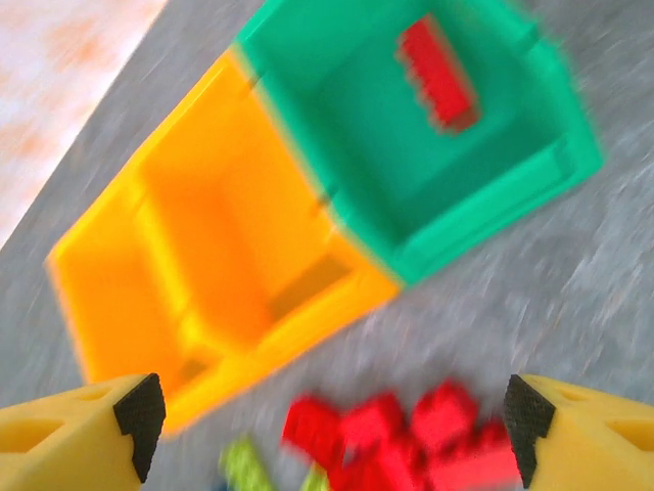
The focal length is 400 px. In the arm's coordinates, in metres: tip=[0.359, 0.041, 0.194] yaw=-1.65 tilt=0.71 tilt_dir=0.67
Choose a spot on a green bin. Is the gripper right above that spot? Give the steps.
Green bin: pixel (480, 221)
Where the gripper would land: (479, 310)
Gap right in the image ≈ 0.009 m
Gap up in the image ≈ 0.051 m
Image right, in the arm's axes = (cos(yaw), sin(yaw)) = (cos(-1.65), sin(-1.65)) = (-0.079, -0.997)
Image up, in the arm's axes = (-sin(yaw), cos(yaw)) = (0.997, -0.079)
Move = gap right · image right + gap up · image up = 0.009 · (-0.079, -0.997) + 0.051 · (0.997, -0.079) = (0.050, -0.013) m
New position = tip + move = (0.359, 0.041) + (0.050, -0.013) = (0.409, 0.028) m
Length of the move = √(0.050² + (-0.013)²) = 0.052 m
Lined up (within 0.02 m)? 0.052 ≥ 0.02, so no
